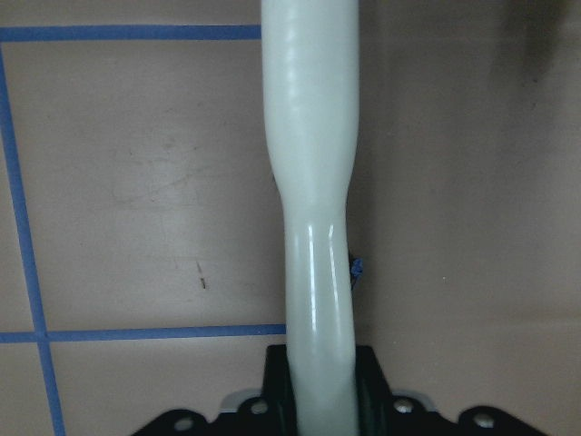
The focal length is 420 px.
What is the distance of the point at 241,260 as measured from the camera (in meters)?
0.350

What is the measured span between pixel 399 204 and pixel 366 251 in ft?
0.155

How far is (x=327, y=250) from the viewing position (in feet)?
0.473

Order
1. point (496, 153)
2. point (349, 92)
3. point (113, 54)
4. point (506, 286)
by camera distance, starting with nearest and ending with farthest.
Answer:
point (349, 92) → point (113, 54) → point (496, 153) → point (506, 286)

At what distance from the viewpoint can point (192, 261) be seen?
348 millimetres

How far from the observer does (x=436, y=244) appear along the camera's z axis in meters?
0.354

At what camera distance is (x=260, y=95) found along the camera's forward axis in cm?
31.9

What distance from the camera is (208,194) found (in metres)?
0.335

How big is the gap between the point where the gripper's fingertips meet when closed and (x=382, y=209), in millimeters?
205

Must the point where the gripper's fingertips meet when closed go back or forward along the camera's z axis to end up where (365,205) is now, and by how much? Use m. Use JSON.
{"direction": "forward", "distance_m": 0.183}

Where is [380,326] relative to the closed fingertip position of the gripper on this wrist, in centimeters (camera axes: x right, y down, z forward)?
(6.5, 3.6, 21.0)

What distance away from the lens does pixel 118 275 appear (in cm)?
34.8

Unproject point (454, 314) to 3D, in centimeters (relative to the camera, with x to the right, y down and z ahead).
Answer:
(14.2, 8.4, 37.1)

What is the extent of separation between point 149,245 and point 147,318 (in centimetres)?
6.5

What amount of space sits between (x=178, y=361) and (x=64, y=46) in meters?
0.266

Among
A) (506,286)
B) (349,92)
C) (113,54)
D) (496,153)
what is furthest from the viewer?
(506,286)

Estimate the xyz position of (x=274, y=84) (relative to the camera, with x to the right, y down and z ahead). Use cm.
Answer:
(-0.7, -4.9, 15.2)

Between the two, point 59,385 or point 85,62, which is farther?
point 59,385

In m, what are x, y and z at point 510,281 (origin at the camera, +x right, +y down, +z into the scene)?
(0.189, 0.053, 0.366)

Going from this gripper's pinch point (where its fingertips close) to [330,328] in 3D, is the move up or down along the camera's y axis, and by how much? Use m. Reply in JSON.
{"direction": "up", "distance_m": 0.022}

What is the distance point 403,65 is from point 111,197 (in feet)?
0.812

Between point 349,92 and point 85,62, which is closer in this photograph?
point 349,92

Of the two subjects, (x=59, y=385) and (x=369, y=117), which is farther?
(x=59, y=385)

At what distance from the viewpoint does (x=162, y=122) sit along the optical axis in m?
0.320

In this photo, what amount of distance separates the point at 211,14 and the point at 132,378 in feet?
1.006

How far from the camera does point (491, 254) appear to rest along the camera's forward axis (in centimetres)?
35.9

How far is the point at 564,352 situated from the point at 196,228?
13.79 inches
